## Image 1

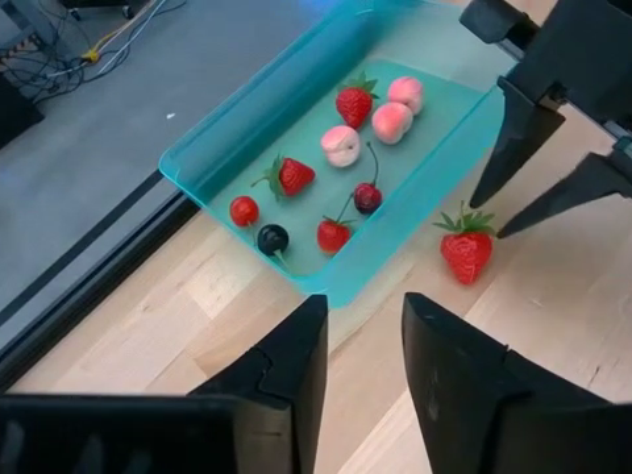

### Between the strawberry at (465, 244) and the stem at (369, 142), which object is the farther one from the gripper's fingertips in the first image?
stem

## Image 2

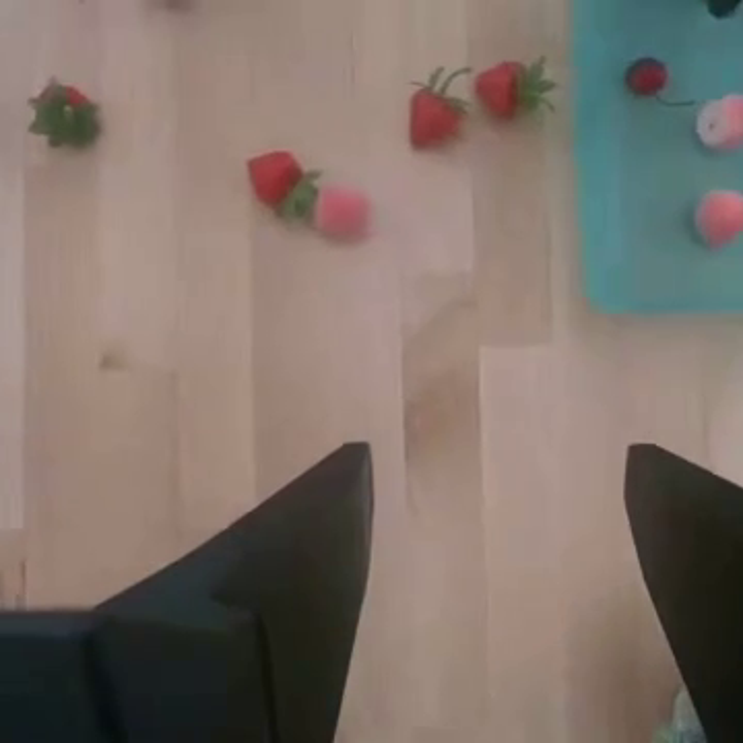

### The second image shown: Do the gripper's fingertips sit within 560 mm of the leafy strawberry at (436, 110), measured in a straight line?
Yes

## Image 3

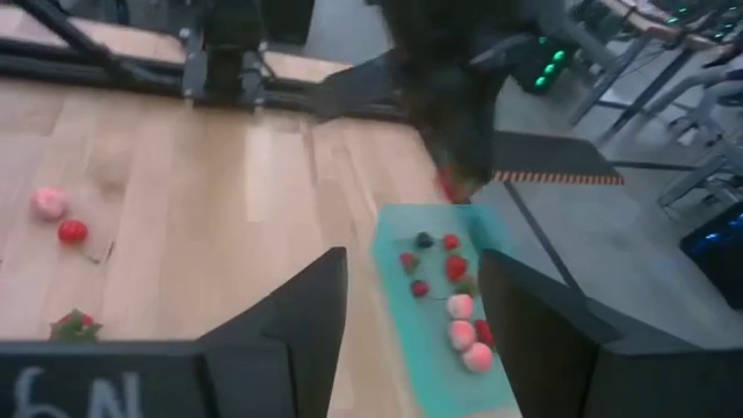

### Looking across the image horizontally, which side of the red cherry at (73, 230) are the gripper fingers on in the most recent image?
right

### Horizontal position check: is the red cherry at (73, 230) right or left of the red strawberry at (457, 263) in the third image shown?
left

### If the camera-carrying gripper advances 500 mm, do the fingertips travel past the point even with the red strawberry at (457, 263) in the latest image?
Yes

